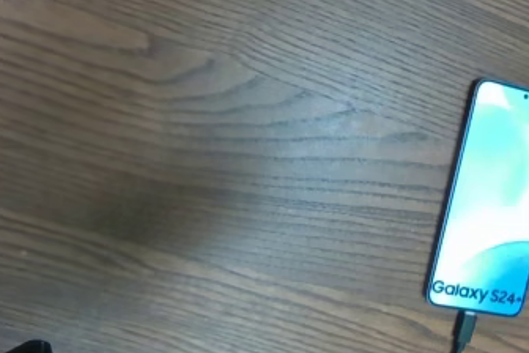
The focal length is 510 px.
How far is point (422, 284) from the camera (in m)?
0.357
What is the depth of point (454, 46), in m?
0.339
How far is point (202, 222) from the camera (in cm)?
32.2
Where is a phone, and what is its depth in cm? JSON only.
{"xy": [506, 166], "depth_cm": 34.5}
